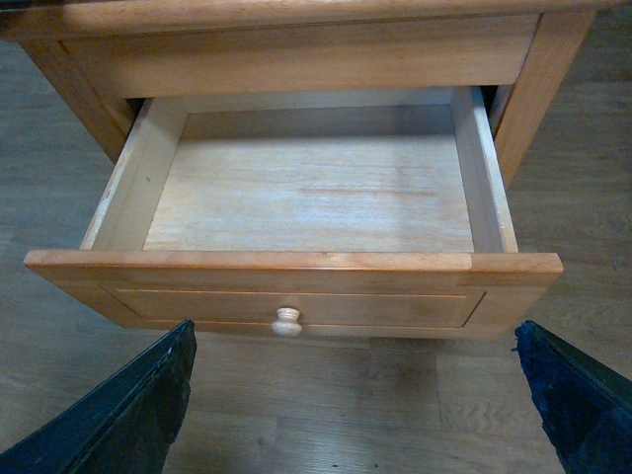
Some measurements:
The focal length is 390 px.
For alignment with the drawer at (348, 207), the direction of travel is right.
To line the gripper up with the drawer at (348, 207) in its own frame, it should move 24 mm right and 105 mm down.
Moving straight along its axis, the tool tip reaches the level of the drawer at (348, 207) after 297 mm.
